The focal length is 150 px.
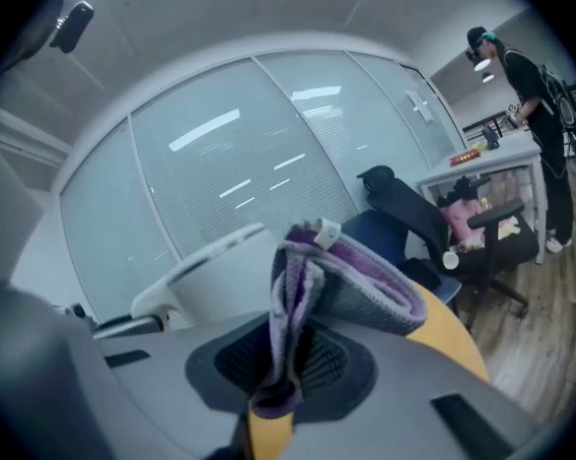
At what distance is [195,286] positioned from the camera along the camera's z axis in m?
0.12

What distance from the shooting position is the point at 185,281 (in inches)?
4.59

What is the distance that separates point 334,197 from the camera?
897 millimetres

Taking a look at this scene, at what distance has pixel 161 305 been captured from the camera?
11.7cm

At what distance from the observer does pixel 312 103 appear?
2.972 feet

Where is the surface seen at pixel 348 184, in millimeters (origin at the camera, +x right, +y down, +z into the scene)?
(393, -298, 912)

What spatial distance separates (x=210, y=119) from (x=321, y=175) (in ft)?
2.64

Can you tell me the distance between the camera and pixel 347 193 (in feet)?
3.00

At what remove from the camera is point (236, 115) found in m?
0.81

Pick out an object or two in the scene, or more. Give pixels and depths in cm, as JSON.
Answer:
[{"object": "white chair", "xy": [208, 276], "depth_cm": 11.7}]

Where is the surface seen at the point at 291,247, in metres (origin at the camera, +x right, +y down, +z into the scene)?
(0.002, 0.010, 0.079)

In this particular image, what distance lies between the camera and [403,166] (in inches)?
40.72

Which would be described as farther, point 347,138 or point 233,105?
point 347,138

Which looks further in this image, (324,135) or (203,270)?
(324,135)

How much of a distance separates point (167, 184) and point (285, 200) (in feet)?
2.35

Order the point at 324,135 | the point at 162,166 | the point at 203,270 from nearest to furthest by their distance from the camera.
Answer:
the point at 203,270
the point at 162,166
the point at 324,135

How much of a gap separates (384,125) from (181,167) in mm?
1591

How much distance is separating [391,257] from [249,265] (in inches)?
33.93
